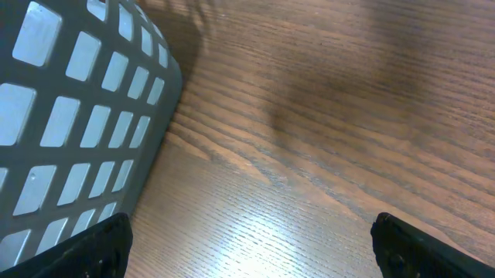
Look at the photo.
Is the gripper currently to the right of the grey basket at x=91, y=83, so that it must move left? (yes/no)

Yes

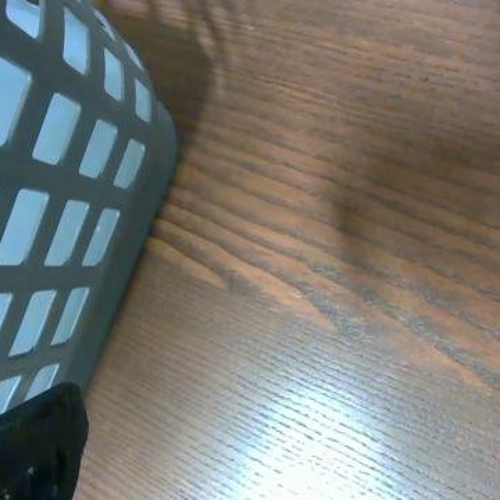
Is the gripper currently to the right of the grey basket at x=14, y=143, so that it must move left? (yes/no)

Yes

